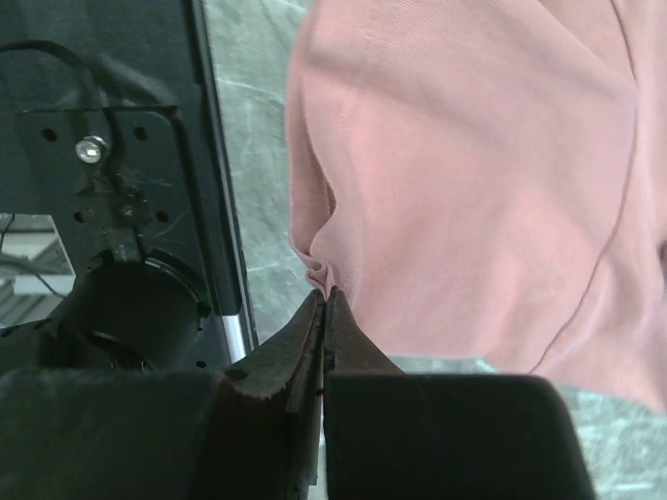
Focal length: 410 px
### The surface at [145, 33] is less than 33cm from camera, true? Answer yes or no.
Yes

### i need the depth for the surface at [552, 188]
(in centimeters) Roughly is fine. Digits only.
20

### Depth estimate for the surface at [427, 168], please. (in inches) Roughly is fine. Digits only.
8

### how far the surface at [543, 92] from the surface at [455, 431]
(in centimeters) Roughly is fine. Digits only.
18

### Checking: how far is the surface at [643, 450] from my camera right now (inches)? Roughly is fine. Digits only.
12

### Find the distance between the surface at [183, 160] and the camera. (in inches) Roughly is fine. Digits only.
7

